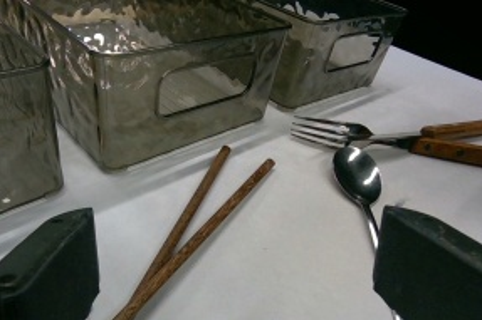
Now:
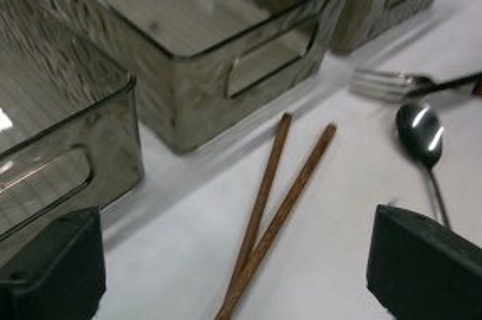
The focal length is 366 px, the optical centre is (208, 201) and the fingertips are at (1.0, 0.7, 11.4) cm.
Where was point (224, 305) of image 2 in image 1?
[117, 316]
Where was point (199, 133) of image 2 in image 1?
[127, 150]
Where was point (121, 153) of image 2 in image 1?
[32, 148]
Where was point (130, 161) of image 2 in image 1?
[46, 166]
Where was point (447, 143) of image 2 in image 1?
[385, 187]
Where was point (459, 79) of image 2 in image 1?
[396, 138]
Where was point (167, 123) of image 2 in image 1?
[94, 136]
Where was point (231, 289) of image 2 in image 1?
[131, 300]
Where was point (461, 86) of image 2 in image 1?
[397, 143]
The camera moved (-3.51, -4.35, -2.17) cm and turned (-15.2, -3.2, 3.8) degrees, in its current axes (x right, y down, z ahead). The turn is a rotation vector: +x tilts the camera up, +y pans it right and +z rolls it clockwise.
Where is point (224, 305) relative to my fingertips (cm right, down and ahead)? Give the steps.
Same point in image 1: (117, 316)
Lens distortion: small
Corrected for the turn = (117, 316) rotated by (15.2, 3.2, -3.8) degrees = (146, 219)
Parallax in y = 219 - 305 = -86 px
Pixels from centre = 219 - 201 = 18 px
Depth = (focal length * move down - pixels from centre * move ahead) / parallax = (366 * (-4.35) - 18 * (-2.17)) / (-86) = (-1592.1 - (-39.06)) / (-86) = -1553.04 / (-86) = 18.1 cm
Right of the camera = (x - centre x) * depth / focal length = (224 - 208) * 18.1 / 366 = 0.8 cm
Down from the camera = (y - centre y) * depth / focal length = (305 - 201) * 18.1 / 366 = 5.1 cm
Offset = (right, down, depth) - fingertips = (0.8, 5.1, 18.1) - (1.0, 0.7, 11.4) = (-0.2, 4.4, 6.7) cm
Would the fingertips close on that exact spot? no
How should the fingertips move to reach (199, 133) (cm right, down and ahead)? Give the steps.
Same point in image 1: (127, 150)
Lens distortion: small
Corrected for the turn = (127, 150) rotated by (15.2, 3.2, -3.8) degrees = (136, 51)
Parallax in y = 51 - 133 = -82 px
Pixels from centre = 51 - 201 = -150 px
Depth = (focal length * move down - pixels from centre * move ahead) / parallax = (366 * (-4.35) - (-150) * (-2.17)) / (-82) = (-1592.1 - 325.5) / (-82) = -1917.6 / (-82) = 23.4 cm
Right of the camera = (x - centre x) * depth / focal length = (199 - 208) * 23.4 / 366 = -0.6 cm
Down from the camera = (y - centre y) * depth / focal length = (133 - 201) * 23.4 / 366 = -4.3 cm
Offset = (right, down, depth) - fingertips = (-0.6, -4.3, 23.4) - (1.0, 0.7, 11.4) = (-1.6, -5.0, 12.0) cm
Would the fingertips close on that exact spot? no
